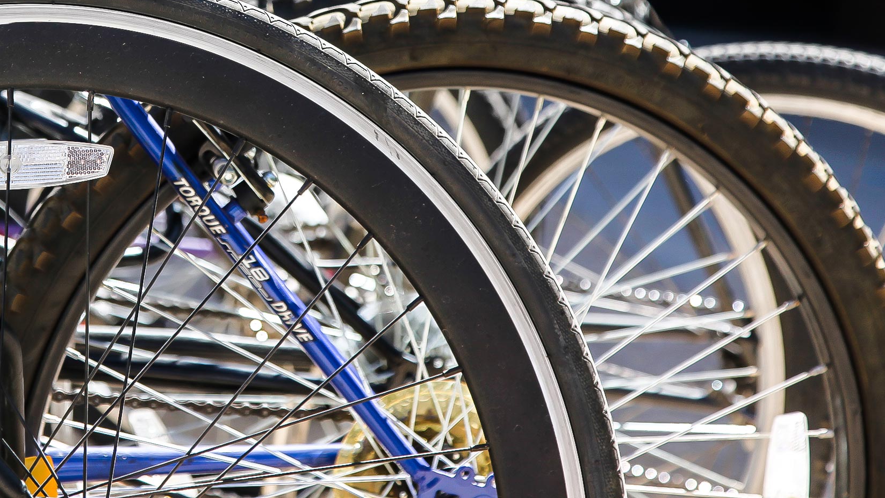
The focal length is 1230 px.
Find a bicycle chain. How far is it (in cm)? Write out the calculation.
Position in the image: (198, 405)
Edges: (51, 395), (350, 415)
Size in pixels = √((350 − 51)² + (415 − 395)²) = 300 px
Real size ≈ 24.1 cm
Depth = focal length × real size / size in pixels = 1230 × 24.1 / 300 = 98.8 cm
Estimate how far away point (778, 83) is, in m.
1.00
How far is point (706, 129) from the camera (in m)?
0.79
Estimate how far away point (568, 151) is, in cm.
103.6
